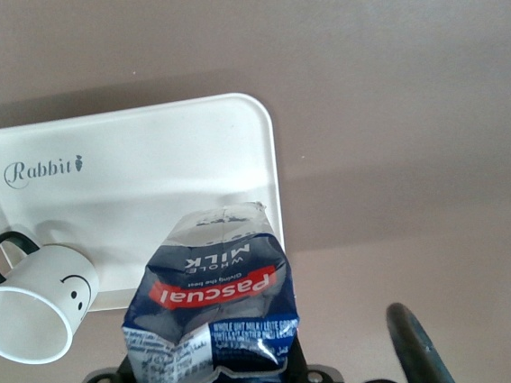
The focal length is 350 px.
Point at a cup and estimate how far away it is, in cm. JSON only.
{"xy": [27, 317], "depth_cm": 37.0}
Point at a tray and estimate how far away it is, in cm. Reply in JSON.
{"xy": [101, 185], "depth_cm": 35.8}
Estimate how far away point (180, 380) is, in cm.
12.2
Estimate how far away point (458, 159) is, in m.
0.34
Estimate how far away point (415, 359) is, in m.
0.13
